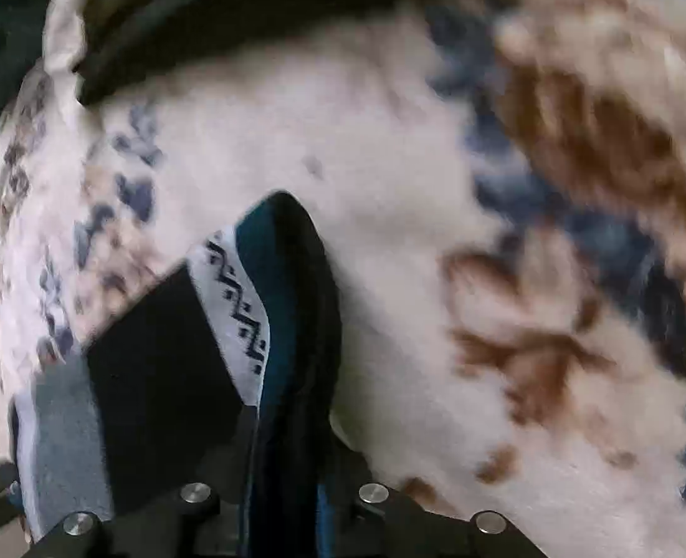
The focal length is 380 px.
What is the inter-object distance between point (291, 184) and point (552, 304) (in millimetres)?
100

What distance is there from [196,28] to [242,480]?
8.11 inches

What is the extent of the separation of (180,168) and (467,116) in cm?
13.8

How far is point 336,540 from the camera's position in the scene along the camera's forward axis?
6.2 centimetres

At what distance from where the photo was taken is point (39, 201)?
295 mm

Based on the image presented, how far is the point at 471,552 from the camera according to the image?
6.0 cm

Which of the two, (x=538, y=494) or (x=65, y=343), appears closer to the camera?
(x=538, y=494)

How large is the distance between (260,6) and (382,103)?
0.081m

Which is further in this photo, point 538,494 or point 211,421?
point 211,421

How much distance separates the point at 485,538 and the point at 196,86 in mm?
221

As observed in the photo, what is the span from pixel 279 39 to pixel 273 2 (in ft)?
0.064

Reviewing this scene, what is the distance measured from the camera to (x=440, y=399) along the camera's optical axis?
109 millimetres

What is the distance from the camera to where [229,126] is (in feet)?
0.531

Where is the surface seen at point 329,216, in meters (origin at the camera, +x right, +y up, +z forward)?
(-0.004, 0.022, 0.134)

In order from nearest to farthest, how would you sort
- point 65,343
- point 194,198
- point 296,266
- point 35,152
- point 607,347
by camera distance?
1. point 607,347
2. point 296,266
3. point 194,198
4. point 65,343
5. point 35,152

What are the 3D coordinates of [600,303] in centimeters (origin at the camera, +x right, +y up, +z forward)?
(7.3, -0.4, 8.9)

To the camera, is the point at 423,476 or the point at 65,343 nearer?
the point at 423,476

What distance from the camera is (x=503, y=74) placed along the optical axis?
106 millimetres

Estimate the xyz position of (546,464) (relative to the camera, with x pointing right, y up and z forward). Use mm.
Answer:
(62, -50, 90)

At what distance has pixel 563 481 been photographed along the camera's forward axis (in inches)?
3.38

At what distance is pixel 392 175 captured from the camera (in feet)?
0.406

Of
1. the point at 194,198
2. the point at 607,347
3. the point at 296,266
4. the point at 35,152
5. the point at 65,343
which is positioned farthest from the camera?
the point at 35,152

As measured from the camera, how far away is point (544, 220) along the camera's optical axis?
0.326 feet
